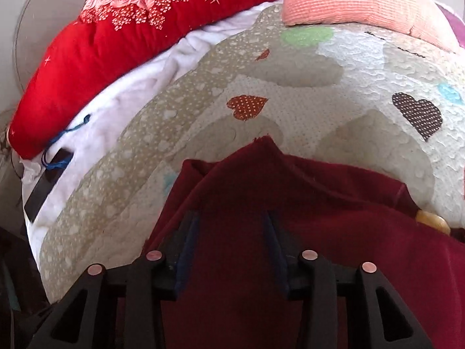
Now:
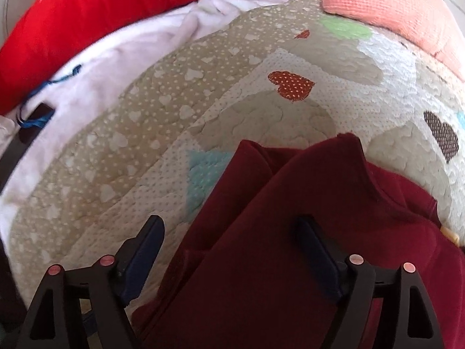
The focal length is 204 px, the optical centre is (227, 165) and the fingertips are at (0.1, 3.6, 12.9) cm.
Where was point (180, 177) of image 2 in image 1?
[158, 195]
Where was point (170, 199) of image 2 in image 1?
[152, 210]
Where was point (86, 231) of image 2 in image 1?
[96, 239]
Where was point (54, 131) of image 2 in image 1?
[73, 170]
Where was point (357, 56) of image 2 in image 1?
[316, 60]
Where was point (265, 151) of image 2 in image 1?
[207, 166]
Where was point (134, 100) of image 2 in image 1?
[127, 141]
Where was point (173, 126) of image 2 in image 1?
[154, 158]
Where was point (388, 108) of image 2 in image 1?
[346, 103]
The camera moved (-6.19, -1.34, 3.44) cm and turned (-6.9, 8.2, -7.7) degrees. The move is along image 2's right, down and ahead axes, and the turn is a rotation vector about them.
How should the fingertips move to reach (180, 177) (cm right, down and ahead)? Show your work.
Same point in image 1: (158, 195)
Lens distortion: small
With the camera's turn undone = (158, 195) rotated by (6.9, -8.2, 7.7) degrees = (122, 159)
Parallax in x = 122 − 180 = -58 px
Pixels from centre = 122 − 227 = -105 px
Depth = (focal length × move right − pixels from centre × move ahead) / parallax = (204 × (-6.19) − (-105) × 3.44) / (-58) = (-1262.76 − (-361.2)) / (-58) = -901.56 / (-58) = 15.5 cm
Right of the camera = (x − centre x) × depth / focal length = (180 − 227) × 15.5 / 204 = -3.6 cm
Down from the camera = (y − centre y) × depth / focal length = (177 − 165) × 15.5 / 204 = 0.9 cm
Offset = (right, down, depth) − fingertips = (-3.6, 0.9, 15.5) − (0.1, 3.6, 12.9) = (-3.7, -2.7, 2.6) cm
If I closed now, would that point be between the fingertips? no
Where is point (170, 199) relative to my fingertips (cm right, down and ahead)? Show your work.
Same point in image 1: (152, 210)
Lens distortion: too large to triangulate
Depth ≈ 14.0 cm
Right of the camera = (x − centre x) × depth / focal length = (170 − 227) × 14.0 / 204 = -3.9 cm
Down from the camera = (y − centre y) × depth / focal length = (199 − 165) × 14.0 / 204 = 2.3 cm
Offset = (right, down, depth) − fingertips = (-3.9, 2.3, 14.0) − (0.1, 3.6, 12.9) = (-4.0, -1.3, 1.1) cm
If I closed now, would that point be between the fingertips? maybe
